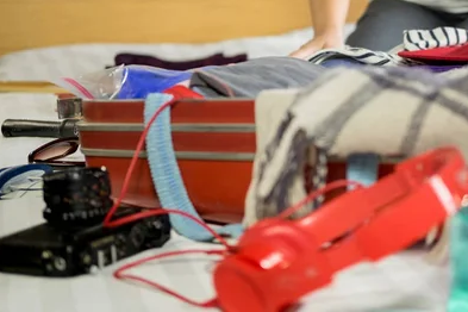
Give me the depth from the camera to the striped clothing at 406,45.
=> 2.20 meters
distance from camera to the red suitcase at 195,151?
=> 1.70 meters
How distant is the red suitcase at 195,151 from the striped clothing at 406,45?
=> 0.61 meters
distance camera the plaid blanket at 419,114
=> 1.49 meters
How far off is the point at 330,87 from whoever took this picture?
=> 1.52 meters
